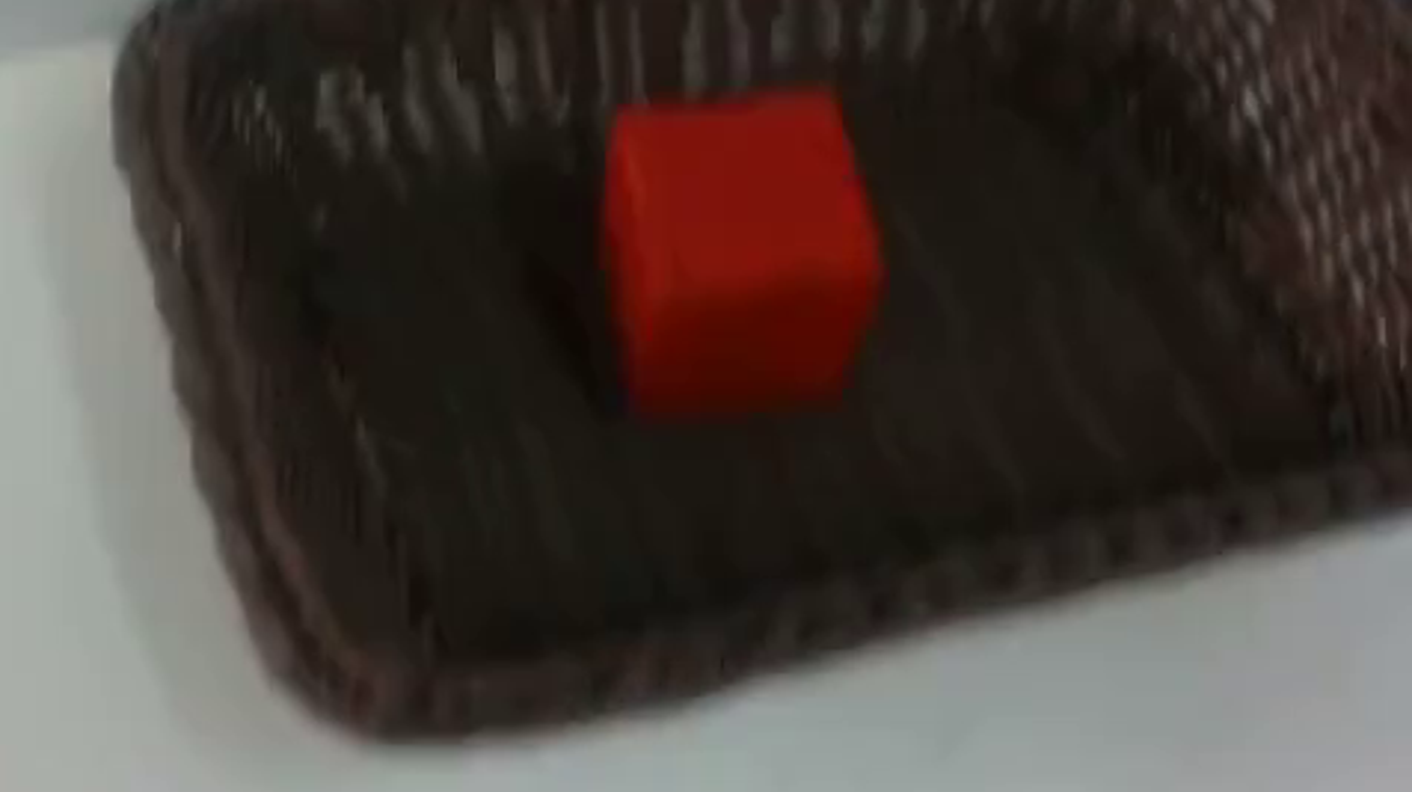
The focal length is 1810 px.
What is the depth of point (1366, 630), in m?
0.421
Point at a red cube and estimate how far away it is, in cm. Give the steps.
Position in the image: (743, 238)
Opposite edges: (729, 104), (759, 408)
Span in the image = √((759 - 729)² + (408 - 104)²) = 305 px
Real span ≈ 6.9 cm
Depth = focal length · real span / span in the image = 1810 · 6.9 / 305 = 40.9 cm
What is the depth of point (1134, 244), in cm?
44.6
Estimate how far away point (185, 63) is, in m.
0.393
